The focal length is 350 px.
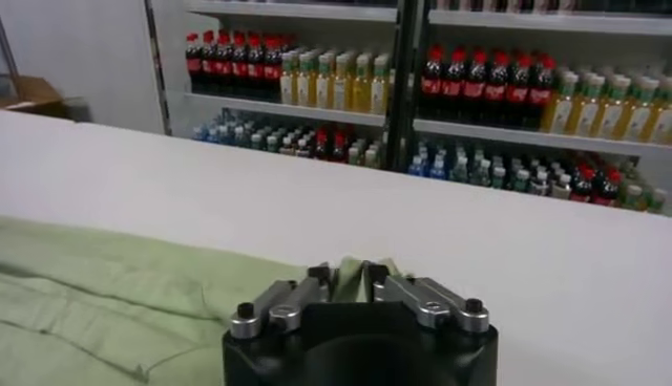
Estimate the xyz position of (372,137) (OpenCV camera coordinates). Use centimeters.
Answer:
(14.5, -26.6, 156.0)

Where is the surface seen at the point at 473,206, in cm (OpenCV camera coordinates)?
(20.3, 1.3, 53.1)

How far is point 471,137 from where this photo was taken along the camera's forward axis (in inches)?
57.87

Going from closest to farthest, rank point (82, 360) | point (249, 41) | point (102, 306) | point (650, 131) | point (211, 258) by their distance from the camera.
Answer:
point (82, 360), point (102, 306), point (211, 258), point (650, 131), point (249, 41)

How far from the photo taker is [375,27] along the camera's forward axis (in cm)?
146.1

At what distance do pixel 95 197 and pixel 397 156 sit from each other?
0.98m

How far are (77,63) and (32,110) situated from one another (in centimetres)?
43.4

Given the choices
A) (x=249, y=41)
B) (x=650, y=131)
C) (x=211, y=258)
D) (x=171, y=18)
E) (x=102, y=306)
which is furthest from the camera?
(x=171, y=18)

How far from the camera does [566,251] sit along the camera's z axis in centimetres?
43.9

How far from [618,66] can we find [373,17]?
3.189 ft

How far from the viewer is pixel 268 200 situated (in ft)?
1.70

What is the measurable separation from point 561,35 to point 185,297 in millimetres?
1564

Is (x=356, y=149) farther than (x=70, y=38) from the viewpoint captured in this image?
No

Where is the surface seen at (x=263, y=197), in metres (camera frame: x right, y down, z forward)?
(-0.116, 0.001, 0.524)

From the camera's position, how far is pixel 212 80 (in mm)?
1471

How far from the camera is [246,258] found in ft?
1.29

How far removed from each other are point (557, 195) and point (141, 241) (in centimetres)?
131.3

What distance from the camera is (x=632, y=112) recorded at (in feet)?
3.60

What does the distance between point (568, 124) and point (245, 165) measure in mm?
1103

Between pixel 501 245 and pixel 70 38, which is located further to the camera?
pixel 70 38

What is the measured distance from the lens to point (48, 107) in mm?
2404

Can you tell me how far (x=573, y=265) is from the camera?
1.357 ft

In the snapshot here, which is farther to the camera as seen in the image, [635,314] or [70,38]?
[70,38]
